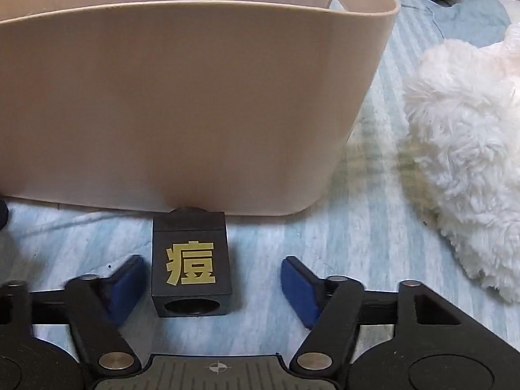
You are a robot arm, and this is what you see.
Moving the black cube @ (190, 252) toward the fluffy white plush toy @ (492, 116): up or down, as seen in the picture?
A. down B. up
Answer:
B.
which direction does the fluffy white plush toy @ (492, 116) need to be dragged to reach the black cube @ (190, 252), right or left?
A. right B. left
Answer:
B.
From this view, does the black cube @ (190, 252) appear wider than 19 mm?
A. No B. Yes
Answer:
B.
